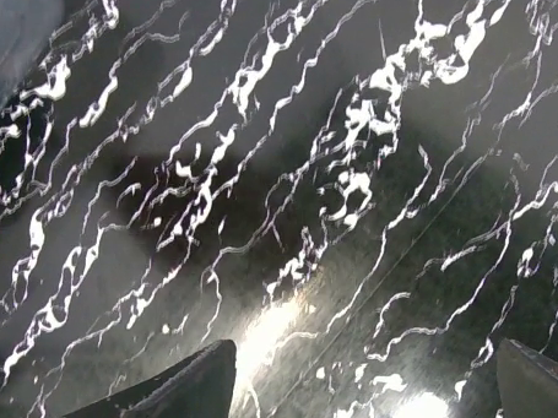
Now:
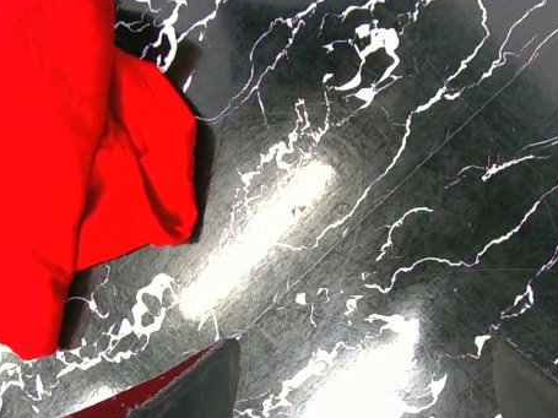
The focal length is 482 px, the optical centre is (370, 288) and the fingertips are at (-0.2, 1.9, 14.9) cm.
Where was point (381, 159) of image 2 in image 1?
[367, 263]
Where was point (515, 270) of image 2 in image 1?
[476, 330]
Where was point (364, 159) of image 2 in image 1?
[356, 265]
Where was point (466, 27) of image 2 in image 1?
[415, 167]
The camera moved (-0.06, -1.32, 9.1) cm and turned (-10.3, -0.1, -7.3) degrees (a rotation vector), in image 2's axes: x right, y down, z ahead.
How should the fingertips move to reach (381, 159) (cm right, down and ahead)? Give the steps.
Same point in image 1: (367, 263)
Lens distortion: small, but the parallax is too slight for a reliable depth
Depth ~ 26.1 cm
Right of the camera = (x - centre x) * depth / focal length = (381 - 370) * 26.1 / 482 = 0.6 cm
Down from the camera = (y - centre y) * depth / focal length = (159 - 288) * 26.1 / 482 = -7.0 cm
Offset = (right, down, depth) - fingertips = (0.6, -7.0, 26.1) - (-0.2, 1.9, 14.9) = (0.8, -8.9, 11.2) cm
Is that point where the fingertips would close? no
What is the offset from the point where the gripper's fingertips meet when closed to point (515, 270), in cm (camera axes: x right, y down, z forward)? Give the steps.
Same point in image 1: (476, 330)
Lens distortion: small
Without the rotation = (476, 330) rotated by (10.3, 0.1, 7.3) degrees = (476, 257)
Parallax in x = 476 - 515 = -39 px
Pixels from centre = 476 - 370 = 106 px
Depth = (focal length * move right - pixels from centre * move ahead) / parallax = (482 * (-0.06) - 106 * 9.1) / (-39) = (-28.92 - 964.6) / (-39) = -993.52 / (-39) = 25.5 cm
Right of the camera = (x - centre x) * depth / focal length = (515 - 370) * 25.5 / 482 = 7.7 cm
Down from the camera = (y - centre y) * depth / focal length = (270 - 288) * 25.5 / 482 = -1.0 cm
Offset = (right, down, depth) - fingertips = (7.7, -1.0, 25.5) - (-0.2, 1.9, 14.9) = (7.9, -2.9, 10.6) cm
Is that point where the fingertips would close? no
